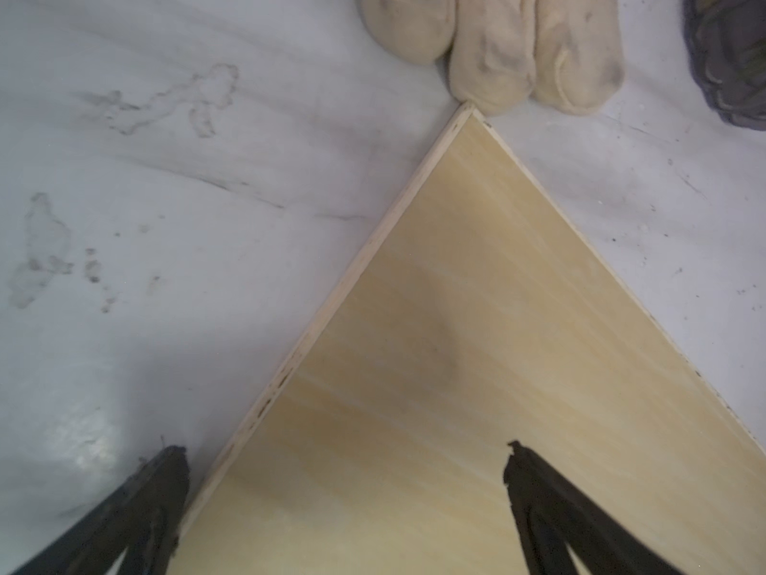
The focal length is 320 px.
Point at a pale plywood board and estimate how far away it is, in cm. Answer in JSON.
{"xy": [486, 340], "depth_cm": 12.8}
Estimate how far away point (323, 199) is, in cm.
11.0
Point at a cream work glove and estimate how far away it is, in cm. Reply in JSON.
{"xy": [544, 49], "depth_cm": 11.8}
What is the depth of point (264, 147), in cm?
10.4
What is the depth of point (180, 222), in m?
0.097
